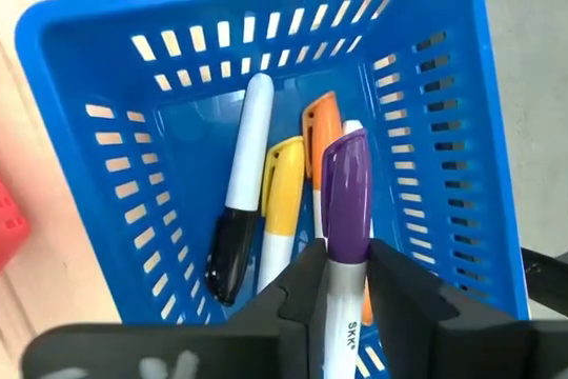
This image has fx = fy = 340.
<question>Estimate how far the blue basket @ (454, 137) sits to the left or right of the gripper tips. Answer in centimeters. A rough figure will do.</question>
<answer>4 cm right</answer>
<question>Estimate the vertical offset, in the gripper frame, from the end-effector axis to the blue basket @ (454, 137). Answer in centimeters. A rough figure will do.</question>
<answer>3 cm up</answer>
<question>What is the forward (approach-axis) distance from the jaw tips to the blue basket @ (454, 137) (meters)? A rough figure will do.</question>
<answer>0.02 m</answer>
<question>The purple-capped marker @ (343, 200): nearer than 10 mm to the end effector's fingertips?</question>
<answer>no</answer>
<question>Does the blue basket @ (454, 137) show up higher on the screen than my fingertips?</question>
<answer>yes</answer>
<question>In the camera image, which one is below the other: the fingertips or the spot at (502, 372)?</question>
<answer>the spot at (502, 372)</answer>
